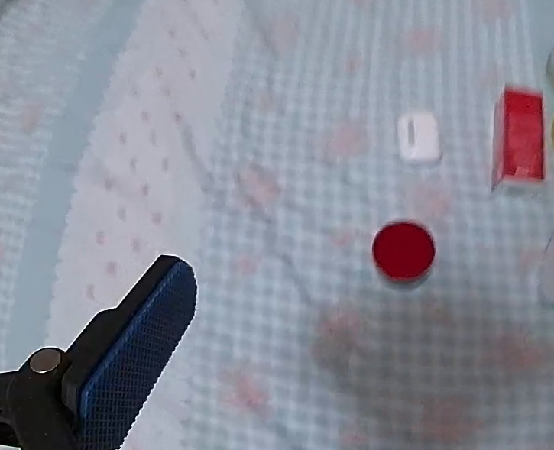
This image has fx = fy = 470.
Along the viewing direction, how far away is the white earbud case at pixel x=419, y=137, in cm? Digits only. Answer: 45.6
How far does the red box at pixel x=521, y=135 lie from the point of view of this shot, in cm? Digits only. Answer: 40.5
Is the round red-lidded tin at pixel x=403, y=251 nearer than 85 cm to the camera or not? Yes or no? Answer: yes
